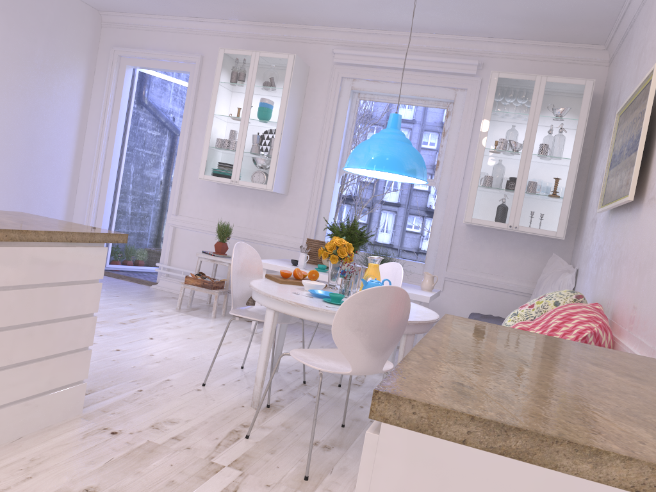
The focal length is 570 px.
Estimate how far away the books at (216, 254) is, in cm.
552.7
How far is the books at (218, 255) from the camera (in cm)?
552.7
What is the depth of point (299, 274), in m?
3.67
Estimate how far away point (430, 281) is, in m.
4.71
